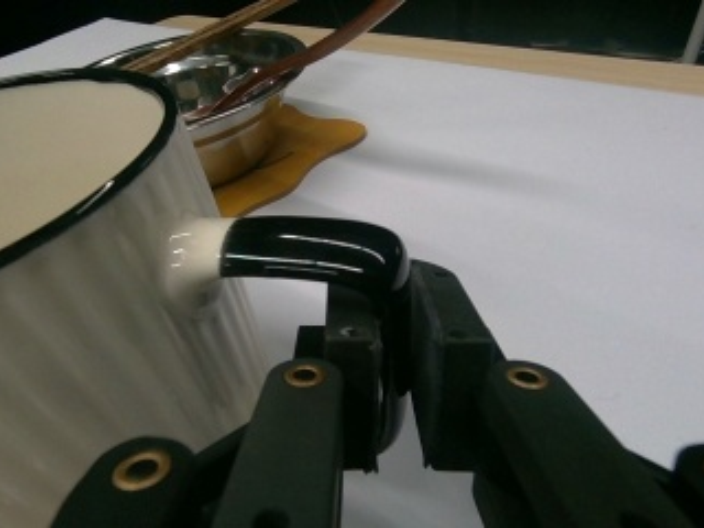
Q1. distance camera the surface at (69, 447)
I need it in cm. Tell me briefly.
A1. The surface at (69, 447) sits 6.9 cm from the camera.

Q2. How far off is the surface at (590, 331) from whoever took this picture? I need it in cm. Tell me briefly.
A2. The distance between the lens and the surface at (590, 331) is 15.6 cm.

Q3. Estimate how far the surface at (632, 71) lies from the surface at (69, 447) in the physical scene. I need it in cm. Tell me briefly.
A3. The distance of the surface at (69, 447) from the surface at (632, 71) is about 40.7 cm.

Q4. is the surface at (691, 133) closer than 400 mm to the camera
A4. Yep.

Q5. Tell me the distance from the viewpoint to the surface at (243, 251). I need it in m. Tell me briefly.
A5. In camera coordinates, the surface at (243, 251) has a depth of 0.067 m.

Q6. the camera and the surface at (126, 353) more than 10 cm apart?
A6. Nope.

